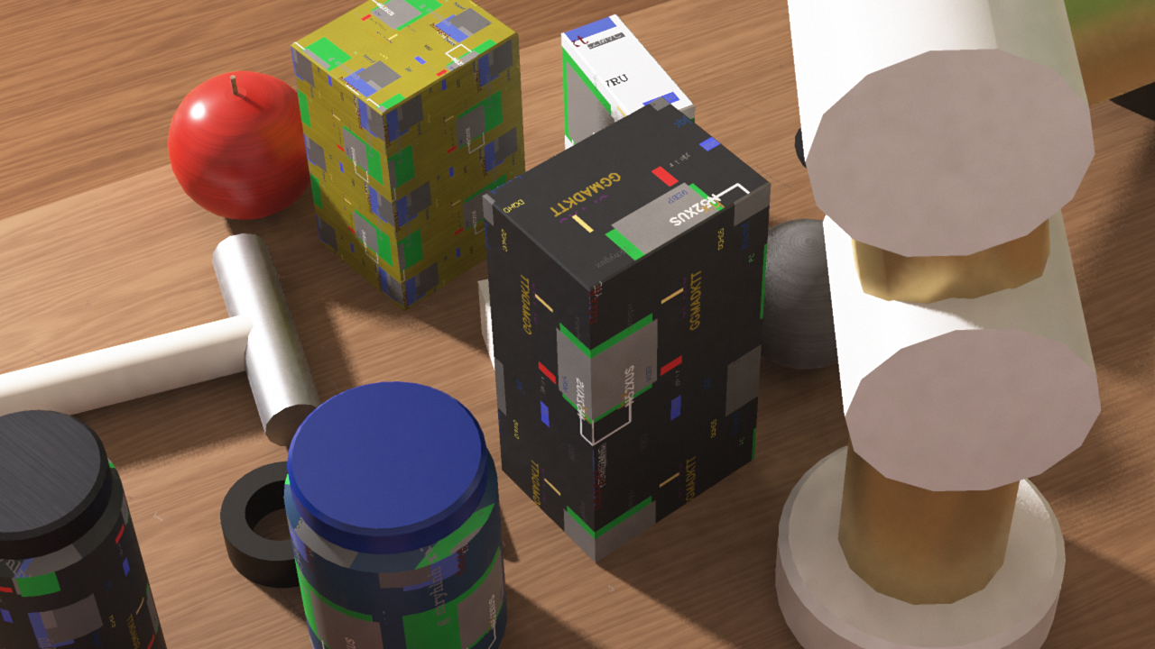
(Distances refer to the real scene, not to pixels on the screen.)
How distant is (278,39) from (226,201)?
1346mm

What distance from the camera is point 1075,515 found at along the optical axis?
0.947 metres

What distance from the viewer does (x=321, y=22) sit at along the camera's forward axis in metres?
2.375

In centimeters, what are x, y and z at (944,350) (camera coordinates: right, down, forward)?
(12.2, 0.9, 74.4)

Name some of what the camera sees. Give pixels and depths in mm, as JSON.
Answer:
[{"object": "box", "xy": [409, 136], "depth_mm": 964}]

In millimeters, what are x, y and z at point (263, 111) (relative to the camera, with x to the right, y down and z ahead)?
(-146, -99, 1036)

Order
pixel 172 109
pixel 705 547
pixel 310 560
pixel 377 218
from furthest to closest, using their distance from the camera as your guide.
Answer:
1. pixel 172 109
2. pixel 377 218
3. pixel 705 547
4. pixel 310 560

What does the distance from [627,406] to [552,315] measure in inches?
2.13

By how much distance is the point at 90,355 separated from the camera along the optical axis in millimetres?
987

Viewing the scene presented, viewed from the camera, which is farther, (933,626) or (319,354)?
(319,354)

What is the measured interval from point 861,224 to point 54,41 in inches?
70.90

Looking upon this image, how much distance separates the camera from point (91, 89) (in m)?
2.309

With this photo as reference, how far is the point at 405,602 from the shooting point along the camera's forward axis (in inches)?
32.90

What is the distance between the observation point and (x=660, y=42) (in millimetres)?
1160

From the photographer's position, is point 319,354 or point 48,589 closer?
point 48,589

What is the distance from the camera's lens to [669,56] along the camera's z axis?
115.3 centimetres

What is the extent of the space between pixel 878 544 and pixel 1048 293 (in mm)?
147

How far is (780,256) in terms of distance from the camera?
96.5 cm
